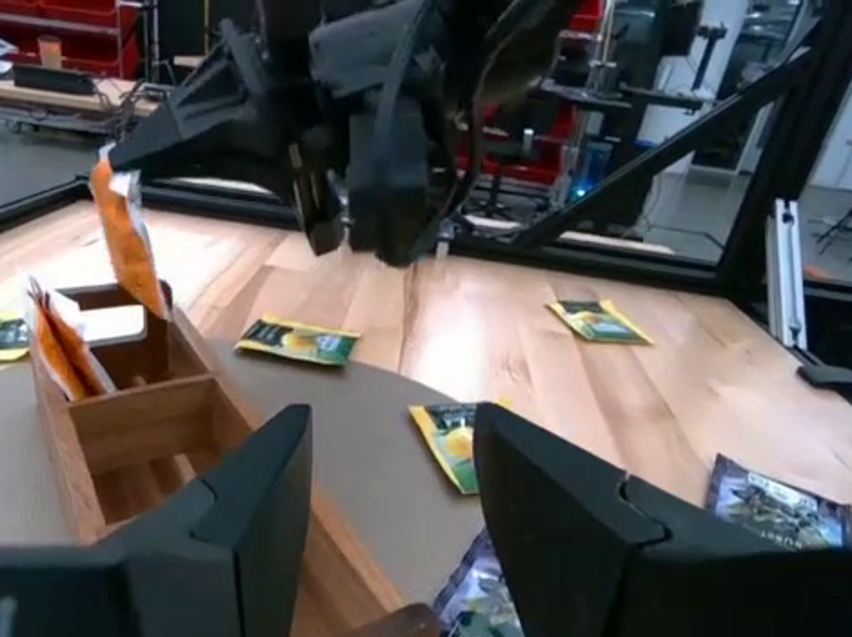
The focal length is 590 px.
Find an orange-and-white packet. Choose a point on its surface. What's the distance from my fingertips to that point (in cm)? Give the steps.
Where the fingertips would meet: pixel (397, 434), depth ≈ 11.0 cm
Orange-and-white packet: pixel (122, 215), depth ≈ 25.6 cm
Forward = object depth − fingertip depth = 25.6 − 11.0 = 14.6 cm
Right of the fingertips ≈ -10.6 cm
Down from the fingertips ≈ -7.0 cm
Straight-line distance = √(forward² + right² + down²) = √(14.6² + (-10.6)² + (-7.0)²) = 19.4 cm
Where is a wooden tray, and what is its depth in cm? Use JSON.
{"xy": [138, 438], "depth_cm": 26.2}
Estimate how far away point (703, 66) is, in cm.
327.6
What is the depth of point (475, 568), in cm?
24.7
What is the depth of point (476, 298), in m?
0.534
